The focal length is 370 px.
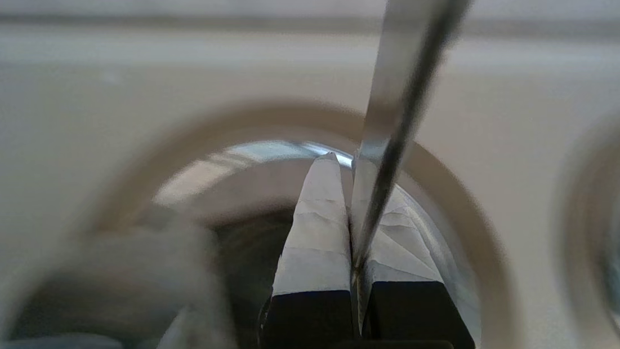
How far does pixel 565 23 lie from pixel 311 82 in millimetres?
226

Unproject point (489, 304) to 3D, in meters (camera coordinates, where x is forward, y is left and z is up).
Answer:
(0.247, -0.123, -0.089)

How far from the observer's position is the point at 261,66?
0.321 metres

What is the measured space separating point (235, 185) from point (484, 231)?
0.614ft

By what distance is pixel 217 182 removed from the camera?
277 millimetres

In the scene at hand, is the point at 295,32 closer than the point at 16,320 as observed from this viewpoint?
No

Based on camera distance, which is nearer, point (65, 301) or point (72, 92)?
point (65, 301)

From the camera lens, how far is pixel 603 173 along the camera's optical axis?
287 mm

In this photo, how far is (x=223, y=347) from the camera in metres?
0.231

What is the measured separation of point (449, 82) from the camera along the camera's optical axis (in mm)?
314

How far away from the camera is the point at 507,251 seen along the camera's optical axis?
10.34 inches

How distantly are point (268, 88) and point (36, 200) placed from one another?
0.196 m

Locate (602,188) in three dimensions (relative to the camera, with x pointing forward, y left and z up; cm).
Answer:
(28.2, -23.0, -1.1)

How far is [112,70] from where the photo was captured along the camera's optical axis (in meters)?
0.319

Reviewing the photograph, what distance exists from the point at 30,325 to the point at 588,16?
484mm

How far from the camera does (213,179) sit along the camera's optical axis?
27.8 cm

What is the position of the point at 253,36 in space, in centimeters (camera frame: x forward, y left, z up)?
(32.4, 5.0, 12.1)

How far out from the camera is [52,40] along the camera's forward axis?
0.316 metres

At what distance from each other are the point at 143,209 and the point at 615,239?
35.1cm

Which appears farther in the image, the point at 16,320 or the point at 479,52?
the point at 479,52

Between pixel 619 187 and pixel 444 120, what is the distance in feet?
0.474
